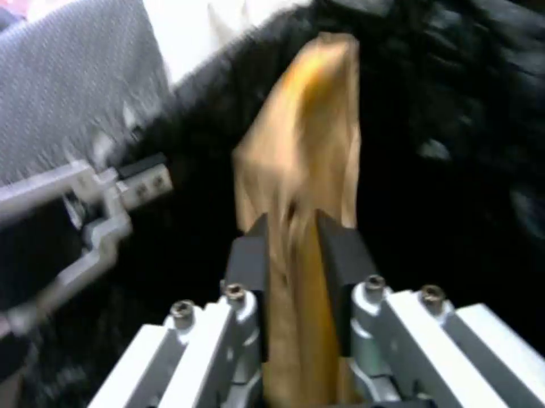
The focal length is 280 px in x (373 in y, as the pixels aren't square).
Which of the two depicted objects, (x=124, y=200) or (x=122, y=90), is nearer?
(x=124, y=200)

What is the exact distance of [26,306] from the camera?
4.88 inches

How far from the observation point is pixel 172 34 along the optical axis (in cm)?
41.1

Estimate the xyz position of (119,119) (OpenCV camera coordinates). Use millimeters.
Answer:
(-217, -87, 397)

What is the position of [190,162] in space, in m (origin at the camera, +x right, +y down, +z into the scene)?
(-0.057, -0.020, 0.195)

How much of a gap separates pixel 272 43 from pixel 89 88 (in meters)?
0.329

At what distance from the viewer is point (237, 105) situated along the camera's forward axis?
7.36 inches

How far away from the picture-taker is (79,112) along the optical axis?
0.381 meters

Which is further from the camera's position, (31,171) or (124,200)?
(31,171)

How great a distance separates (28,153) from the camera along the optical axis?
0.367 metres

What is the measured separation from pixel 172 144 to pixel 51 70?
1.015 feet

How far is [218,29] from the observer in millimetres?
436

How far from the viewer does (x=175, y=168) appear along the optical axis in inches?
7.60

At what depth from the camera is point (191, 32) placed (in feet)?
1.381

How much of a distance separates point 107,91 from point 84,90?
1.12 inches

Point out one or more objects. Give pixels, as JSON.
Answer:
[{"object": "paper bag", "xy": [306, 169]}]

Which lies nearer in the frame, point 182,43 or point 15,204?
point 15,204

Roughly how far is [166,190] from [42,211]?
0.073m
